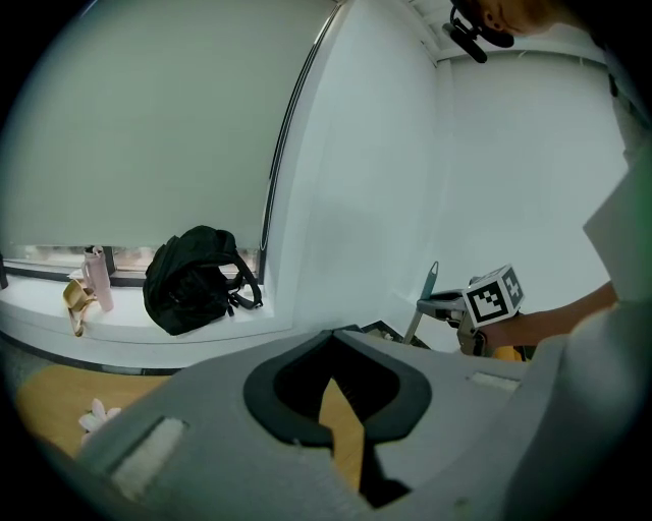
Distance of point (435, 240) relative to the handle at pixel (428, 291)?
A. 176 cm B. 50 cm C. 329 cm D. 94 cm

D. 94 cm

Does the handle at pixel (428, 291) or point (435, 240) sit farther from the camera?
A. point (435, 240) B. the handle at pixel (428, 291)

A. point (435, 240)

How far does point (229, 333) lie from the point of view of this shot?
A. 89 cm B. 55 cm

B. 55 cm

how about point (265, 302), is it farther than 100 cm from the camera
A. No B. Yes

A. No

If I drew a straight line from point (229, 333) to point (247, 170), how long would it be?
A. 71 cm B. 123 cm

A. 71 cm

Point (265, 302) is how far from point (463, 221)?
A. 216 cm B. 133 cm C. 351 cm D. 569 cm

B. 133 cm

